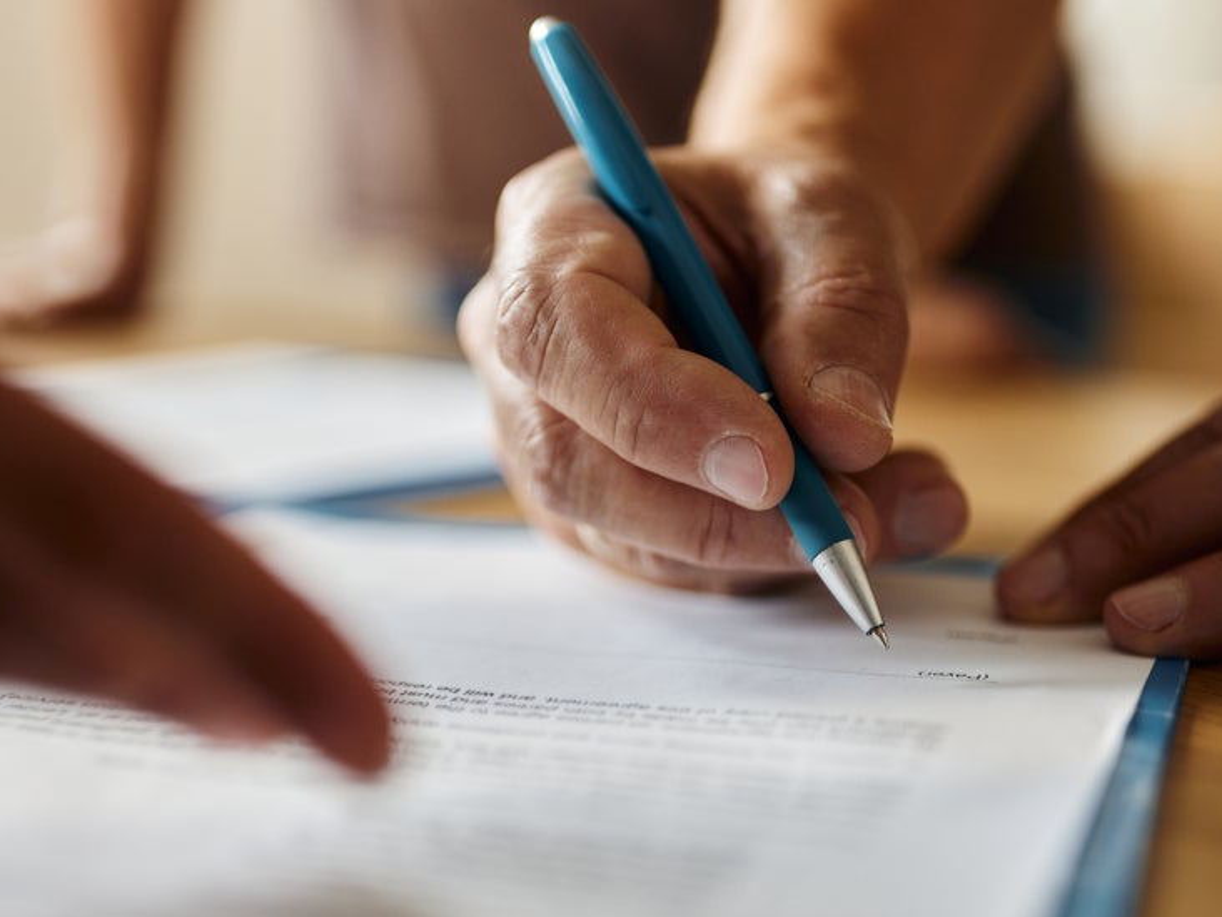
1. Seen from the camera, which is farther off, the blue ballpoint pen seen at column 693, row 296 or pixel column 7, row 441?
blue ballpoint pen seen at column 693, row 296
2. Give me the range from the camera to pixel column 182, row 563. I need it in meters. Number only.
0.259
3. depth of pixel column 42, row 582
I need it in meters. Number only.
0.254
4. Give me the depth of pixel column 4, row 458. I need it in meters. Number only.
0.251
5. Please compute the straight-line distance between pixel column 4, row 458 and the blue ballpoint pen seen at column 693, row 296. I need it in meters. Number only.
0.156
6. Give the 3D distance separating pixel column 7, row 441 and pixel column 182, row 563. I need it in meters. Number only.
0.025
